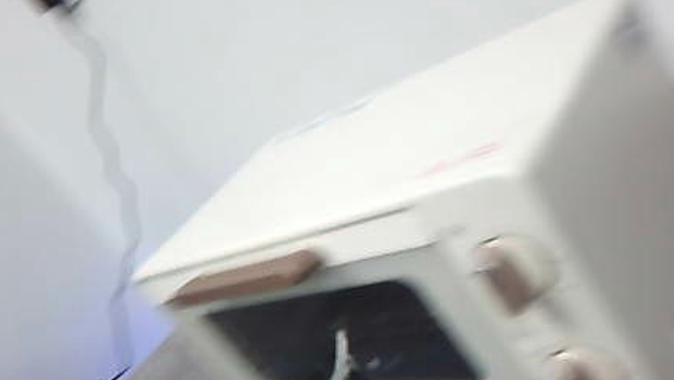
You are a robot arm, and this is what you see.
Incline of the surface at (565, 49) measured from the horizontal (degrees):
2°
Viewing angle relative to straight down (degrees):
73°
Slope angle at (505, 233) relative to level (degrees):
84°
